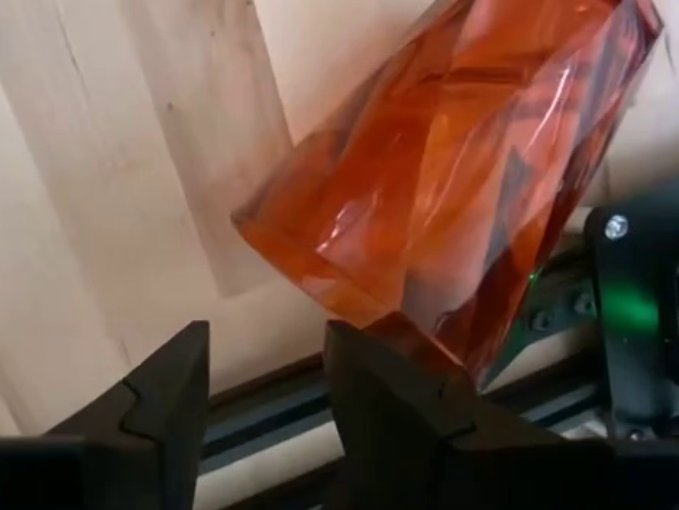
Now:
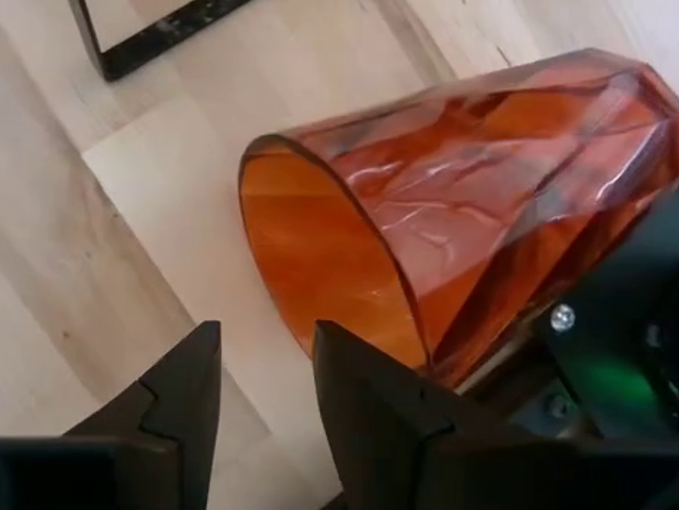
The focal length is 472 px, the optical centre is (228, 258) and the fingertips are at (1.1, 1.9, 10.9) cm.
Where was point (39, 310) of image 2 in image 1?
[153, 78]
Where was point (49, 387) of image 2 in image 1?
[140, 153]
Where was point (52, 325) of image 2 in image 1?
[160, 94]
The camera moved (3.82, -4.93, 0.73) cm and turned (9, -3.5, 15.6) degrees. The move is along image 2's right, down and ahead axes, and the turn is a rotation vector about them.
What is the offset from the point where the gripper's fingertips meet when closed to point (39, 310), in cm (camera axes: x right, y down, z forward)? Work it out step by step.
Match in image 1: (153, 78)
Lens distortion: small
Without the rotation = (153, 78) rotated by (-9, 3.5, -15.6) degrees = (151, 180)
Parallax in y = 180 - 310 = -130 px
Pixels from centre = 180 - 258 = -78 px
Depth = (focal length · move down - pixels from centre · move ahead) / parallax = (472 · (-4.93) - (-78) · 0.73) / (-130) = (-2326.96 - (-56.94)) / (-130) = -2270.02 / (-130) = 17.5 cm
Right of the camera = (x - centre x) · depth / focal length = (39 - 228) · 17.5 / 472 = -7.0 cm
Down from the camera = (y - centre y) · depth / focal length = (310 - 258) · 17.5 / 472 = 1.9 cm
Offset = (right, down, depth) - fingertips = (-7.0, 1.9, 17.5) - (1.1, 1.9, 10.9) = (-8.1, 0.0, 6.6) cm
Is that point where the fingertips would close? no
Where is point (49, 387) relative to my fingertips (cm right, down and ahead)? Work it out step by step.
Match in image 1: (140, 153)
Lens distortion: small
Without the rotation = (140, 153) rotated by (-9, 3.5, -15.6) degrees = (156, 251)
Parallax in y = 251 - 387 = -136 px
Pixels from centre = 251 - 258 = -7 px
Depth = (focal length · move down - pixels from centre · move ahead) / parallax = (472 · (-4.93) - (-7) · 0.73) / (-136) = (-2326.96 - (-5.11)) / (-136) = -2321.85 / (-136) = 17.1 cm
Right of the camera = (x - centre x) · depth / focal length = (49 - 228) · 17.1 / 472 = -6.5 cm
Down from the camera = (y - centre y) · depth / focal length = (387 - 258) · 17.1 / 472 = 4.7 cm
Offset = (right, down, depth) - fingertips = (-6.5, 4.7, 17.1) - (1.1, 1.9, 10.9) = (-7.6, 2.8, 6.2) cm
Is that point where the fingertips would close? no
